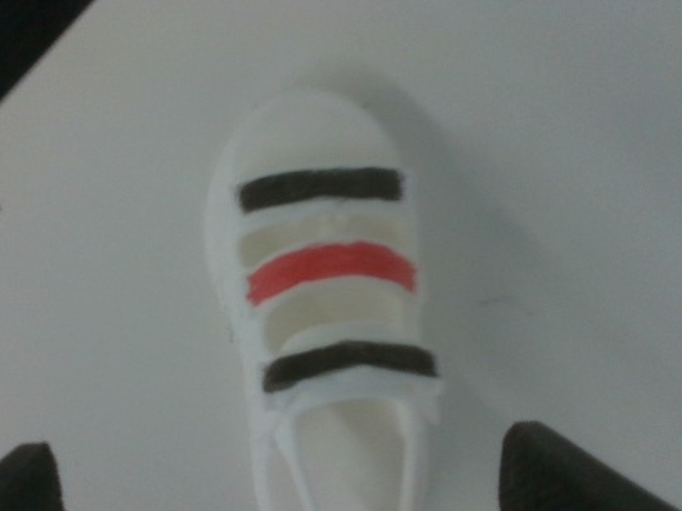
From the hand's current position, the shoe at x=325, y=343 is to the right.
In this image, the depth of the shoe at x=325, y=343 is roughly 184 millimetres.
